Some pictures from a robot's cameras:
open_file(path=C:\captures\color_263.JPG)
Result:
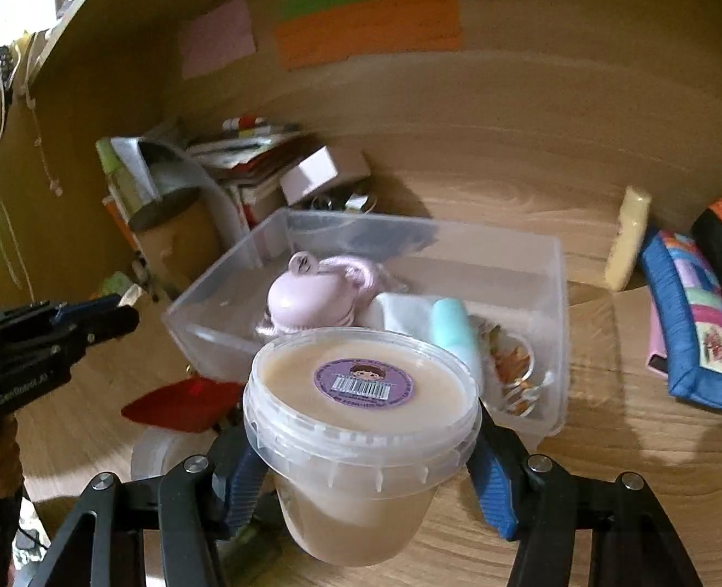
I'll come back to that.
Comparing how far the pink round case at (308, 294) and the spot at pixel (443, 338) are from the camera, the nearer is the spot at pixel (443, 338).
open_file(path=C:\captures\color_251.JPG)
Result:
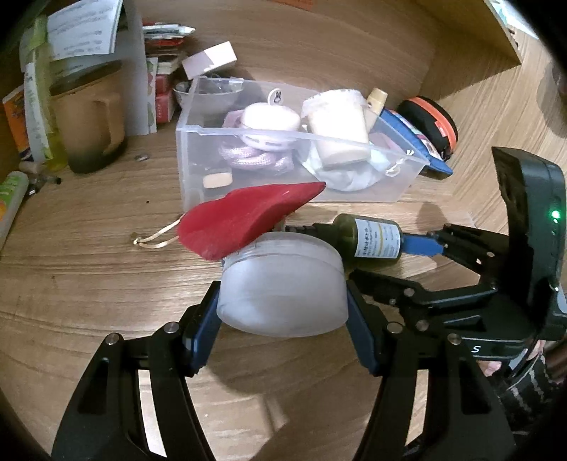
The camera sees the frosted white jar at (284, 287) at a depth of 3 in.
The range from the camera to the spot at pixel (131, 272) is 5 in.
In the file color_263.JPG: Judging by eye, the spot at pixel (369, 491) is 3 in from the camera.
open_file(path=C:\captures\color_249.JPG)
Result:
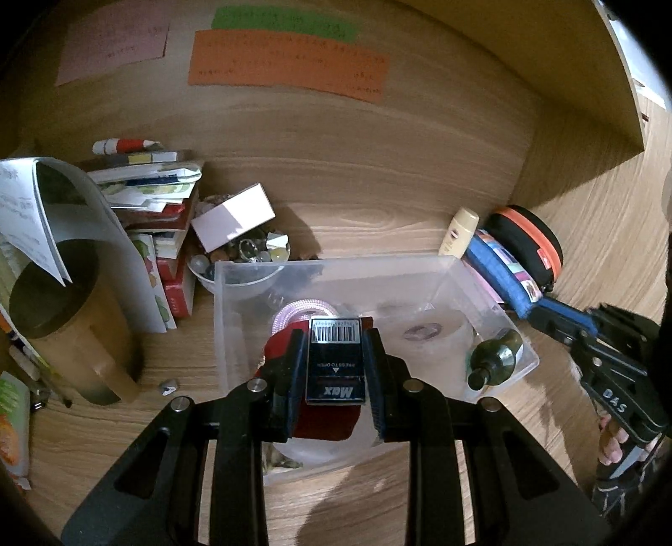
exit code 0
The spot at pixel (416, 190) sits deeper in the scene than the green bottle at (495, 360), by 7 in.
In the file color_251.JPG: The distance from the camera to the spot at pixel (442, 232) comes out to 6 in.
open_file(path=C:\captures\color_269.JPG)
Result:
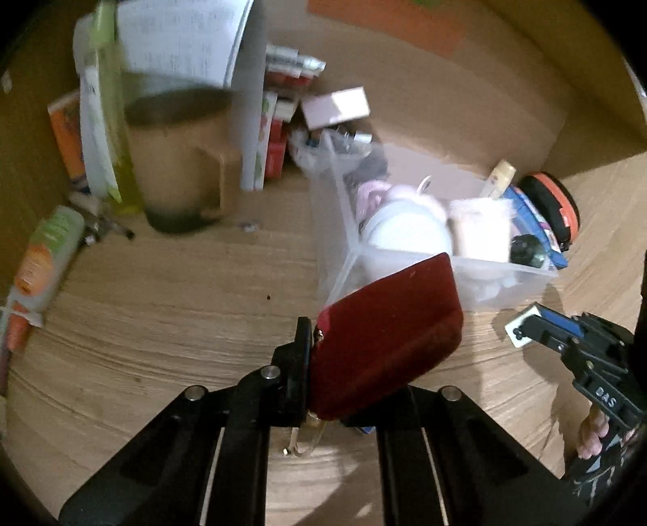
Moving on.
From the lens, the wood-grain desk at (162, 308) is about 6 in away.
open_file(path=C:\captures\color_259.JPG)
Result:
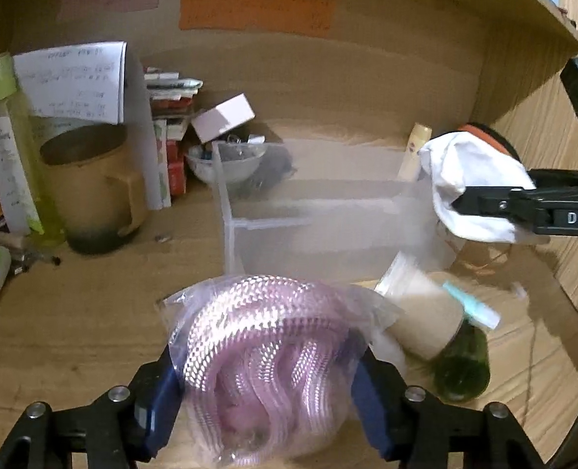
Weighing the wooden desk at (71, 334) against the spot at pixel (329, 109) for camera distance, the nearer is the wooden desk at (71, 334).
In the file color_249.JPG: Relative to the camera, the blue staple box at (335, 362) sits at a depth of 4 in.
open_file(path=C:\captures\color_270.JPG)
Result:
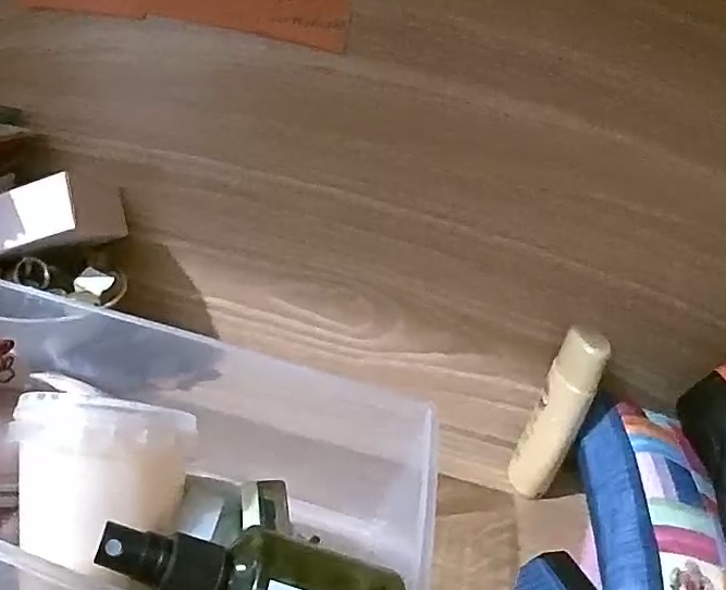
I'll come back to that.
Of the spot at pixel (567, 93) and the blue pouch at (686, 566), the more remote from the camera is the spot at pixel (567, 93).
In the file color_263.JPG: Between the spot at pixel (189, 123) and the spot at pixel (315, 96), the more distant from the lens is the spot at pixel (189, 123).
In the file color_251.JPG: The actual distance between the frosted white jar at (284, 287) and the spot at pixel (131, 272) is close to 5 in.
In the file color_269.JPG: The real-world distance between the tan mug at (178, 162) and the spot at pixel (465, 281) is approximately 9 in.
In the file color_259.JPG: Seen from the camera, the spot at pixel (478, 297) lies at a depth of 11 in.
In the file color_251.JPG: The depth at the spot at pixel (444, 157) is 13 in.
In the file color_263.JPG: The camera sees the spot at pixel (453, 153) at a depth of 13 in.
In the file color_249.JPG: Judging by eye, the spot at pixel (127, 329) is 7 in from the camera.
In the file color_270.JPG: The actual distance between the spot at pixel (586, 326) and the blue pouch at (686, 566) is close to 7 in.
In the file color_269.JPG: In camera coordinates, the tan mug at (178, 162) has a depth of 6 in.
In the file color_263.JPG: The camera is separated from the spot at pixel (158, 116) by 17 in.
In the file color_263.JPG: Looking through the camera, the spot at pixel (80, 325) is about 6 in away.
